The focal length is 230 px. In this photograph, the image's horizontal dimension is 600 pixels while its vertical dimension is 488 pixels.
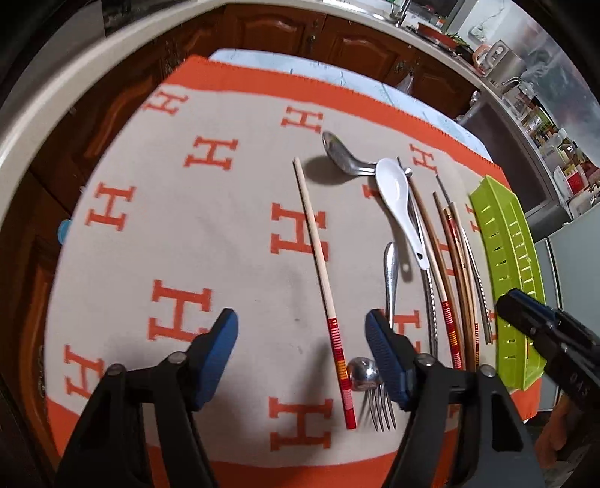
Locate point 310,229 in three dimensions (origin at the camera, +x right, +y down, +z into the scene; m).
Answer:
(0.009, -0.020, 0.187)

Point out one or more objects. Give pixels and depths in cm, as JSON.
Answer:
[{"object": "woven cloth", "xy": [210, 233], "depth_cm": 16.7}, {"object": "steel fork", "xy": [381, 398], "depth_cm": 14.9}, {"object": "pale wooden chopstick", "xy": [319, 262], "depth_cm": 17.7}]

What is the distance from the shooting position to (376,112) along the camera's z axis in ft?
0.942

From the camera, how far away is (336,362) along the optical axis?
152mm

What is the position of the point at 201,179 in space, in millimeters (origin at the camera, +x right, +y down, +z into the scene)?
(-85, -66, 182)

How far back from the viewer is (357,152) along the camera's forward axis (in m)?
0.237

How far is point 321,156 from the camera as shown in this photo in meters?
0.222

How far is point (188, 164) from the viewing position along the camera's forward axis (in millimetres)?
185

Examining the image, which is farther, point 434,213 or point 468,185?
point 468,185

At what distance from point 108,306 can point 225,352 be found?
4.63 inches

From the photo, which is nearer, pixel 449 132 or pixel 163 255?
pixel 163 255

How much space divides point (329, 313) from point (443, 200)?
0.214 m

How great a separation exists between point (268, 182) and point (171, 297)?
0.125m

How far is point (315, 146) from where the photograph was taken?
226 millimetres

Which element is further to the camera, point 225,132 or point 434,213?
point 434,213

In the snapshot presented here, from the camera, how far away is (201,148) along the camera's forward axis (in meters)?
0.194

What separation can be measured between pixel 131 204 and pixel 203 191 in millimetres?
68

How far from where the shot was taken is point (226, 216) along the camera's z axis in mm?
175
